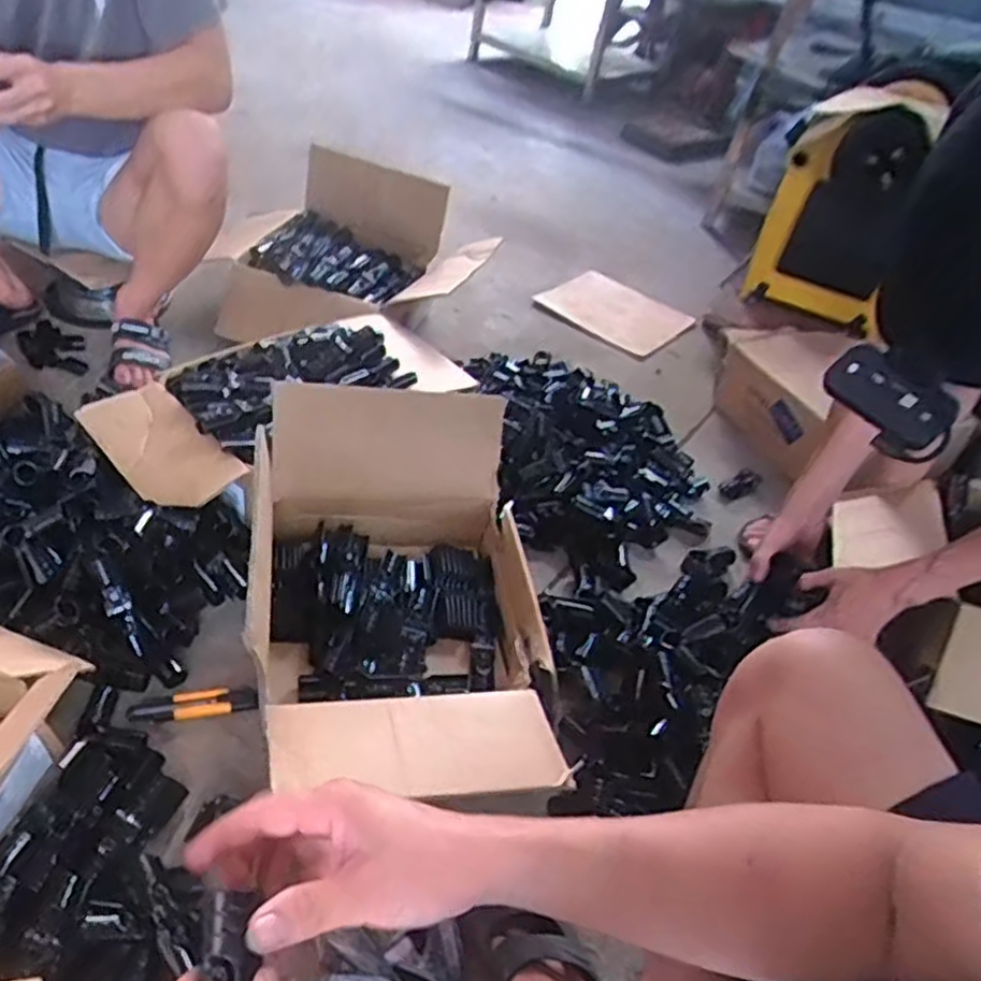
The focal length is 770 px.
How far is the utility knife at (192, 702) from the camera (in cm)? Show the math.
Edges: (125, 714), (257, 697)
Physical span across the view ≈ 16.0 cm
Span in pixels = √((257 − 125)² + (714 − 697)²) = 133 px
Distance from the camera = focal length × physical span ÷ span in pixels = 770 × 16.0 ÷ 133 = 92.6 cm
